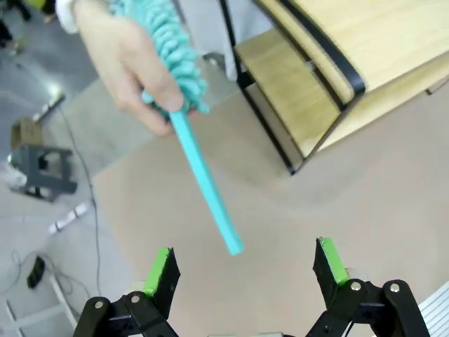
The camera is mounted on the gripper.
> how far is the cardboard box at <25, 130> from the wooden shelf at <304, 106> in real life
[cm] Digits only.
213.9
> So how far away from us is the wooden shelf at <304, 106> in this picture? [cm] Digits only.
32.5
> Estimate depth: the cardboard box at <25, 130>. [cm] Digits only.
157.1
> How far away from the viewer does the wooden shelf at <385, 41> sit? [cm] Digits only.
14.1
